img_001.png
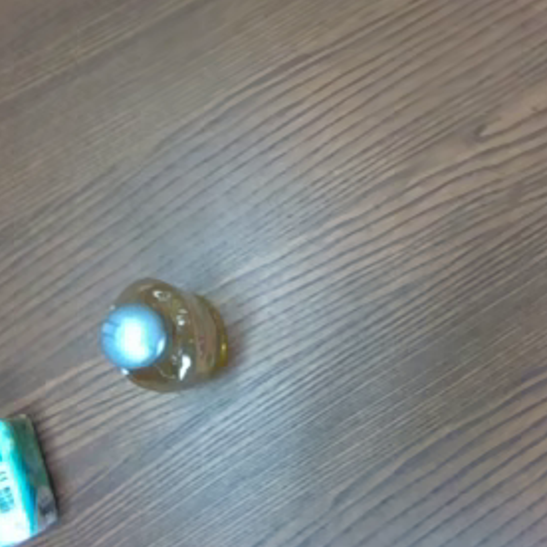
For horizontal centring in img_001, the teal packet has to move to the right.
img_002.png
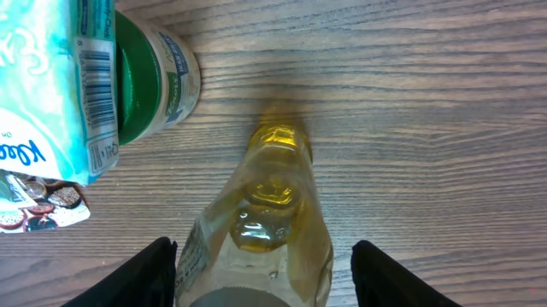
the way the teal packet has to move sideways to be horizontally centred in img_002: right.
